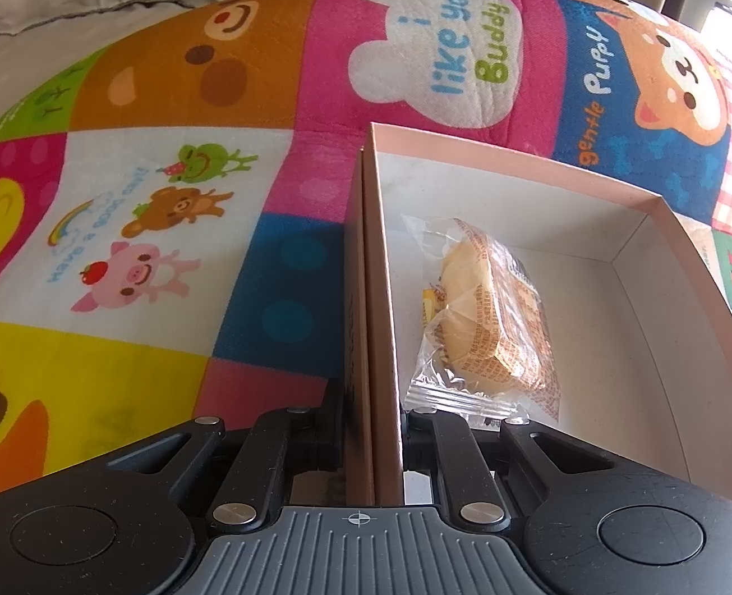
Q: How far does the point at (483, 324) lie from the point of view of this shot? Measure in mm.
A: 157
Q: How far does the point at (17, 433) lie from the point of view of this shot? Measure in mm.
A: 129
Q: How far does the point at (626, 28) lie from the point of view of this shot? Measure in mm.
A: 262
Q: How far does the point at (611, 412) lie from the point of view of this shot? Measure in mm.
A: 183
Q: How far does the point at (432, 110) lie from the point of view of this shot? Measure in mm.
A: 280
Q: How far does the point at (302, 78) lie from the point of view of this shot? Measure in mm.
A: 269
